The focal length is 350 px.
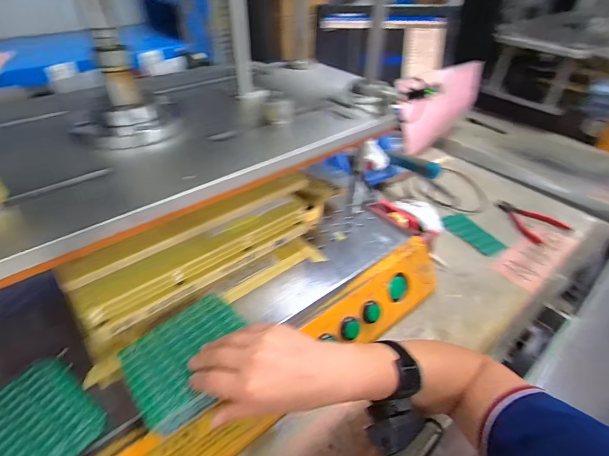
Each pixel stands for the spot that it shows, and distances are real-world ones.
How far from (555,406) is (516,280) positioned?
335 mm

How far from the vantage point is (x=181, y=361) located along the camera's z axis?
37.2 cm

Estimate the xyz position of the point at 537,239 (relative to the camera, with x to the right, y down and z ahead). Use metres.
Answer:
(0.466, 0.024, 0.705)

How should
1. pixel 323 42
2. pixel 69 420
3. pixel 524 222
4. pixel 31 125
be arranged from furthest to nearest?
pixel 323 42 → pixel 524 222 → pixel 31 125 → pixel 69 420

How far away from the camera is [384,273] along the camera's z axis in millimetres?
528

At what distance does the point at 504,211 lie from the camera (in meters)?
0.773

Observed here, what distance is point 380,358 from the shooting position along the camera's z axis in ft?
1.182

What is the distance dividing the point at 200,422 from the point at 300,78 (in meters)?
0.557

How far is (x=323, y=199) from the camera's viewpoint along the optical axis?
1.916ft

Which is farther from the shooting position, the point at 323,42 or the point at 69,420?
the point at 323,42

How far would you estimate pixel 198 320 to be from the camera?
412 mm

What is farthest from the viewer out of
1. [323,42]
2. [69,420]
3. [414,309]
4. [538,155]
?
[538,155]

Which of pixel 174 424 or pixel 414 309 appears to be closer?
pixel 174 424

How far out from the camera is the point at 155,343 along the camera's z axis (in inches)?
15.16

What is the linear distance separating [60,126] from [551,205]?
36.30 inches

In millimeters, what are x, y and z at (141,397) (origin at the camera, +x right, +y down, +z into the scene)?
(-159, 165, 344)

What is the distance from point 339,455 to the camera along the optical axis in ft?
1.319

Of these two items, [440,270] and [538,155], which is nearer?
[440,270]

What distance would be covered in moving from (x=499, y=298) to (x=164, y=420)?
0.540 meters

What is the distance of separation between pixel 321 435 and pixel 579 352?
56.8cm

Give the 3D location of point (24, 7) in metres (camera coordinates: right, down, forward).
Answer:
(-1.053, -0.828, 1.324)

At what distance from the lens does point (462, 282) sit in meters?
0.618

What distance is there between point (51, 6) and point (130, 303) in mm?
1516
